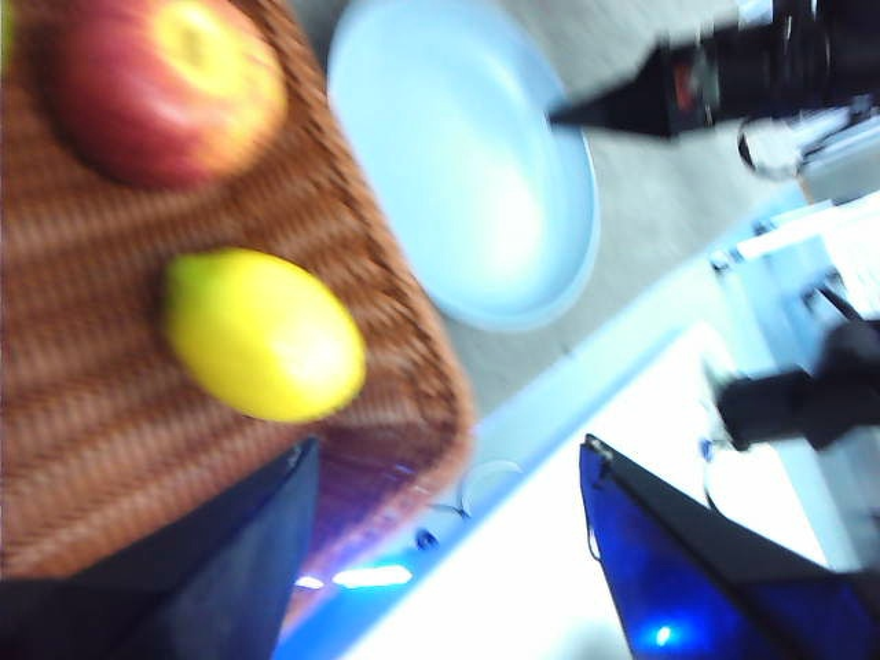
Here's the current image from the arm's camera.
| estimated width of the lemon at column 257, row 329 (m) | 0.070 |
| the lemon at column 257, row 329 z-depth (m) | 0.221 |
